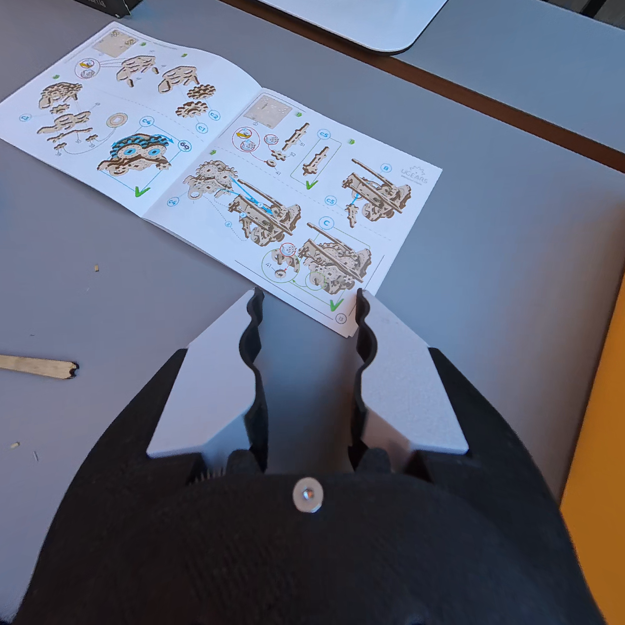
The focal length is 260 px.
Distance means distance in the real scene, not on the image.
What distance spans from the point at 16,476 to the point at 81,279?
10.2 cm

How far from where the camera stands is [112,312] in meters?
0.150

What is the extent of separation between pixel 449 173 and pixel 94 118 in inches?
10.16

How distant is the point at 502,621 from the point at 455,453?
27 millimetres

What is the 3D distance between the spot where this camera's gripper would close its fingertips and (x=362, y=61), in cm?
21.5

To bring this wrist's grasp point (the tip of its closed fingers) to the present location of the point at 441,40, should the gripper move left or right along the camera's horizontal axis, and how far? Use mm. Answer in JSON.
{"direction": "right", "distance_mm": 116}

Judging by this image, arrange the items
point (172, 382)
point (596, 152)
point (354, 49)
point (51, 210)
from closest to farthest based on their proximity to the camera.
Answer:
point (172, 382)
point (51, 210)
point (596, 152)
point (354, 49)

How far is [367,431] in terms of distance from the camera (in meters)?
0.072

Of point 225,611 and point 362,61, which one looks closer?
point 225,611

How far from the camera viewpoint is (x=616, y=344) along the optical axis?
0.471 ft

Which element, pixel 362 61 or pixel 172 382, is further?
pixel 362 61

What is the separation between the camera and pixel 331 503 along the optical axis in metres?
0.049

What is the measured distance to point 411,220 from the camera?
6.90 inches

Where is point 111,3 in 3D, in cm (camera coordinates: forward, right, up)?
(21.9, -16.7, 25.8)

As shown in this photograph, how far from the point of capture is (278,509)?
4.8 centimetres

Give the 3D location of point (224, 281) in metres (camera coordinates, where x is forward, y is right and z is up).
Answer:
(0.159, -0.053, 0.019)

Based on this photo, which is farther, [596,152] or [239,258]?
[596,152]

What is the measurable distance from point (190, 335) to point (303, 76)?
0.735ft

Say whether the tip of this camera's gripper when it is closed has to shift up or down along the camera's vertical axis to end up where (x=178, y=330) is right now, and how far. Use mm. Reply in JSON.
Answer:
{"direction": "down", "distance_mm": 23}

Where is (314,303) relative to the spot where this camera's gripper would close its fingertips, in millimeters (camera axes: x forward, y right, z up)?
(3, 3, -8)

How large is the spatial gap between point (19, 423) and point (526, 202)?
0.328 meters

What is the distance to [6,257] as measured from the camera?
158mm

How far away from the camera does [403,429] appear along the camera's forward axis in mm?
66

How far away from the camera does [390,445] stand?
0.218ft

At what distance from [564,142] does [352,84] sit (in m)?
0.170

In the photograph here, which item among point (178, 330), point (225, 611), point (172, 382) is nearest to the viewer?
point (225, 611)

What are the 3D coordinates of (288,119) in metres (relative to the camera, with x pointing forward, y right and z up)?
(0.196, -0.018, 0.144)
